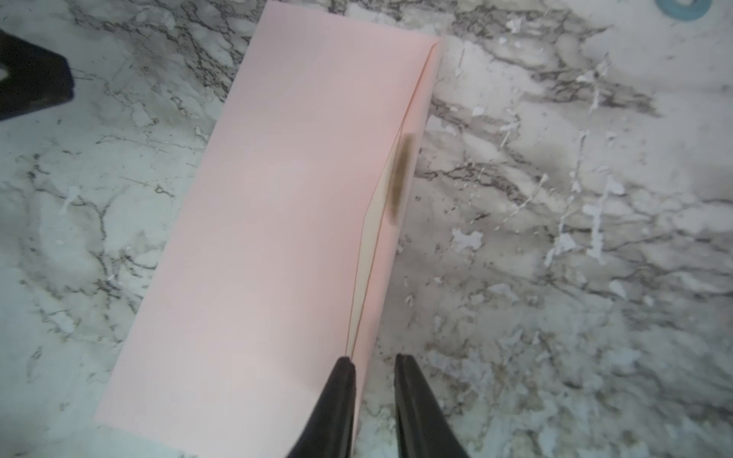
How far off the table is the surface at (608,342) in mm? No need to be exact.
0mm
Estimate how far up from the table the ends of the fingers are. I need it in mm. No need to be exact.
20mm
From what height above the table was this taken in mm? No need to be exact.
124mm
